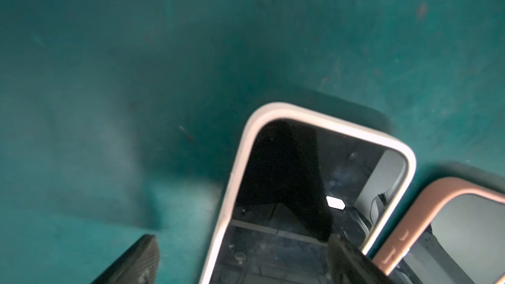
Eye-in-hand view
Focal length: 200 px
Give the two-axis move, ignoring depth, that centers the gripper on the phone at (322,174). Right: 37 millimeters; up: 29 millimeters
Quick check: fingertips to the phone at (322,174), along the approach axis, how far? Roughly 15 millimeters
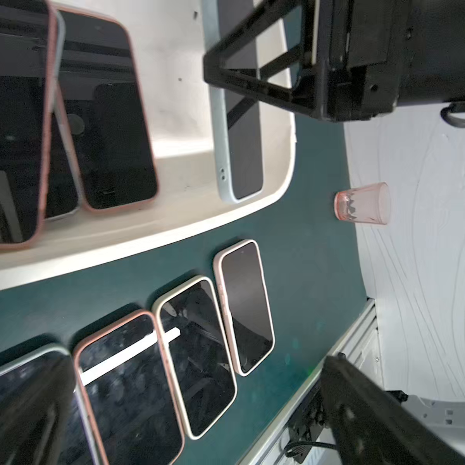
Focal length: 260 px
Quick check: fingertips to the phone at (238,264), along the approach axis, how far? Roughly 209 millimeters
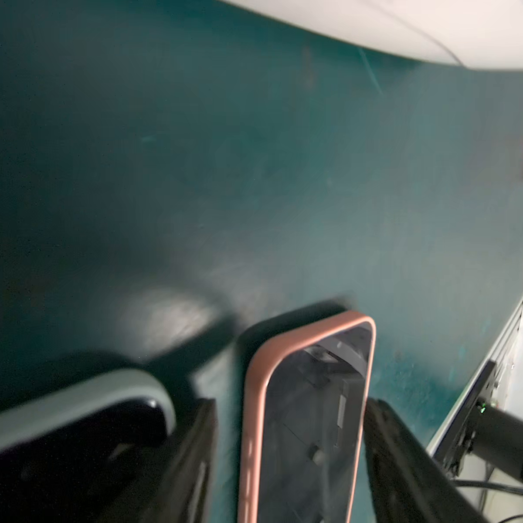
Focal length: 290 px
Quick check: fingertips to the pink-cased phone, along the approach axis, how far? Roughly 31 millimeters
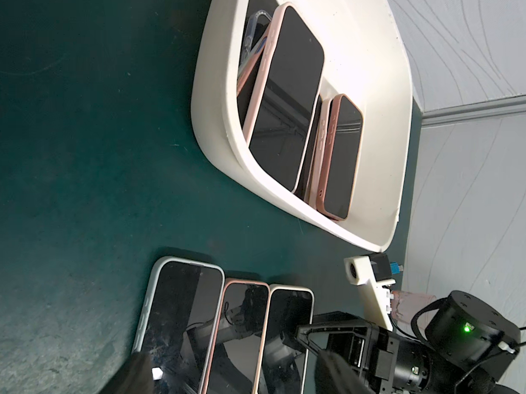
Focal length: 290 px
Quick check: fingertips to the pink-cased phone at (229,281), along the approach axis, how far? Roughly 158 millimeters
